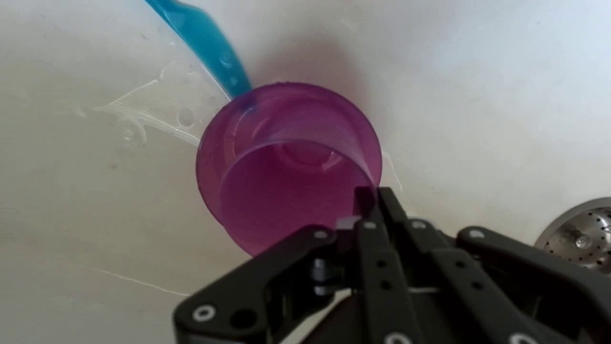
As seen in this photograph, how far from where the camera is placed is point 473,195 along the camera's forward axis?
295mm

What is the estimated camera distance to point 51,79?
240 millimetres

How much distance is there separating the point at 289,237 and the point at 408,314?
5.2 centimetres

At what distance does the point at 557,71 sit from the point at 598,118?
0.182 ft

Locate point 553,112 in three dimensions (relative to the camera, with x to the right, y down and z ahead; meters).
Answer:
(0.185, -0.046, 0.264)

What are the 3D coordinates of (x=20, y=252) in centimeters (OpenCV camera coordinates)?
(-24.6, 6.7, 30.1)

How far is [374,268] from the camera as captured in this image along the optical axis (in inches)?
3.75

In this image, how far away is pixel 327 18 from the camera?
23.0 cm

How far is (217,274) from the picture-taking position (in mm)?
320

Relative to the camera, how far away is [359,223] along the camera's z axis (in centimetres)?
13.0

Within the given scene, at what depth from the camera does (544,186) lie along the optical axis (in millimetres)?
293

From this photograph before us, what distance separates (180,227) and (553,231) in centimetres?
32.8

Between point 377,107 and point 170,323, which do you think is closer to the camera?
point 170,323

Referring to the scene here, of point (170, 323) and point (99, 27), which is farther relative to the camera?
point (99, 27)

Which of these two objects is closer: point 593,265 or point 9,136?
point 9,136

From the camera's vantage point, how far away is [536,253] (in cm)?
10.9

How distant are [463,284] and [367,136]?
0.14m
